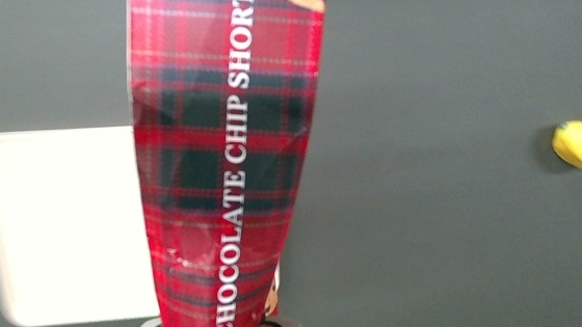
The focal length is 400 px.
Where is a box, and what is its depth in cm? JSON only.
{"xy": [223, 169], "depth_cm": 7.5}
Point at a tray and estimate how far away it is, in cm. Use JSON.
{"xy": [62, 220], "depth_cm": 48.6}
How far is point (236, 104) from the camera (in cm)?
7.3
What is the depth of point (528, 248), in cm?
55.3
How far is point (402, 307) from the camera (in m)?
0.556
